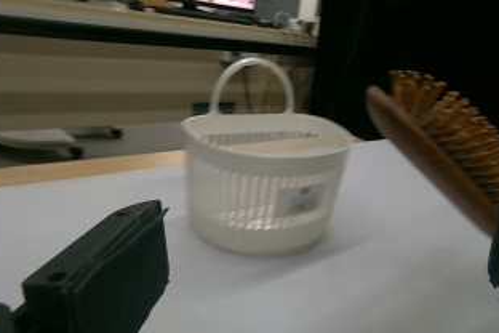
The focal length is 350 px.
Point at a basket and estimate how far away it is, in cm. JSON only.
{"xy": [267, 157], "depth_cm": 26.6}
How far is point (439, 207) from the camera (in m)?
0.47
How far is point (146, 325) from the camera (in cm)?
23.4
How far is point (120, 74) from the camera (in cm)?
130.3
